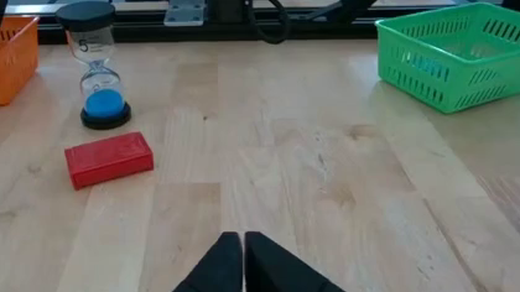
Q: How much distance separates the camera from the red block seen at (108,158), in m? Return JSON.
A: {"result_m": 0.297}
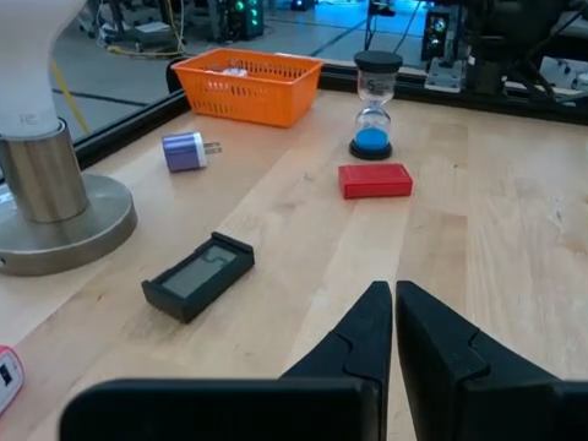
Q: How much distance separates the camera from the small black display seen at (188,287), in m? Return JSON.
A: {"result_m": 0.235}
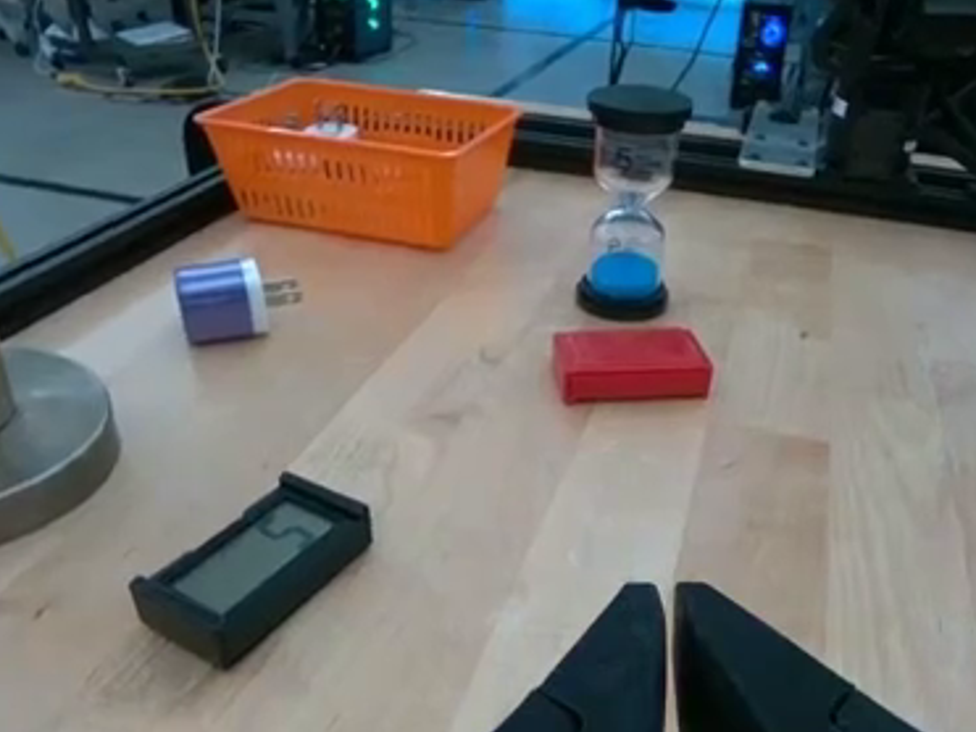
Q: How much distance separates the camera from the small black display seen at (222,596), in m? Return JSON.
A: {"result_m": 0.234}
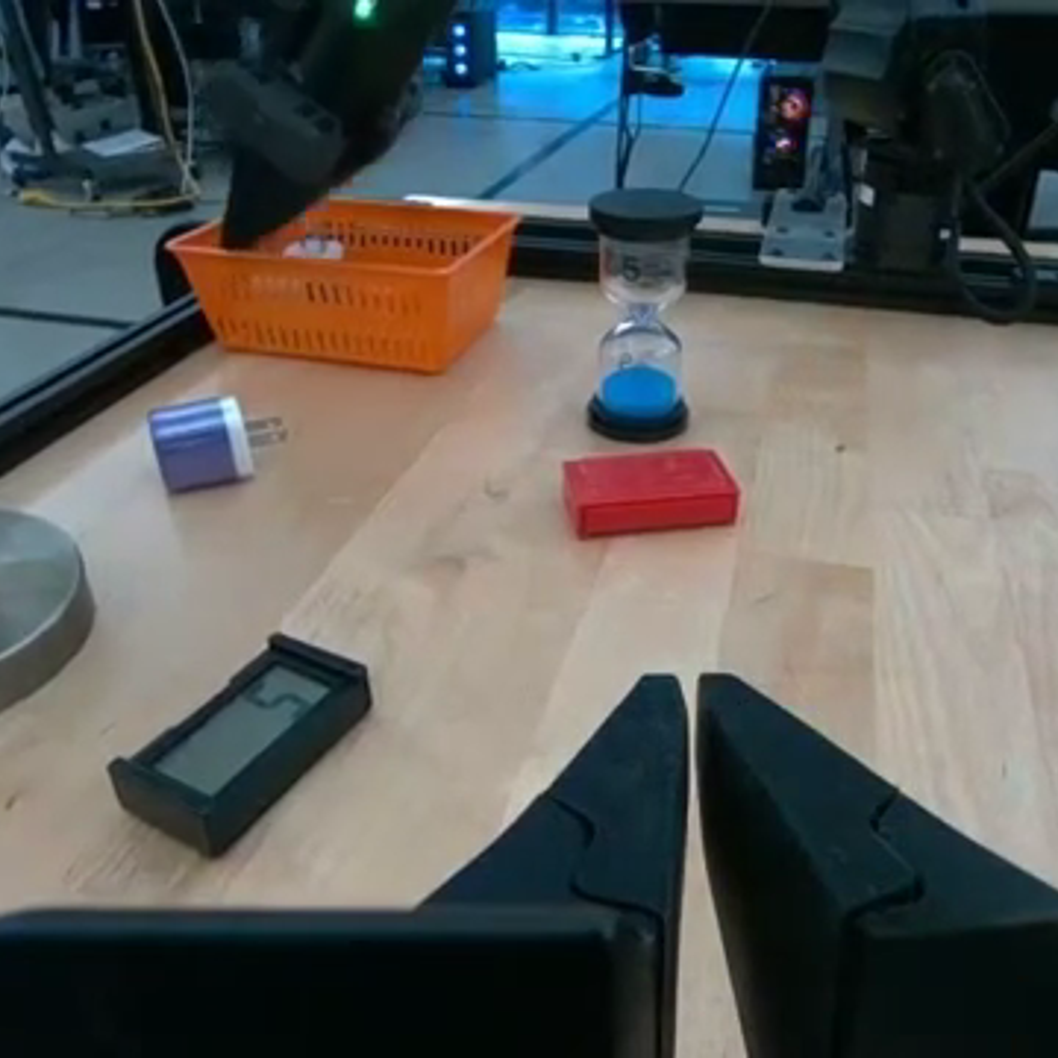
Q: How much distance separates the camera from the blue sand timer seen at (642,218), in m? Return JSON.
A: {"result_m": 0.370}
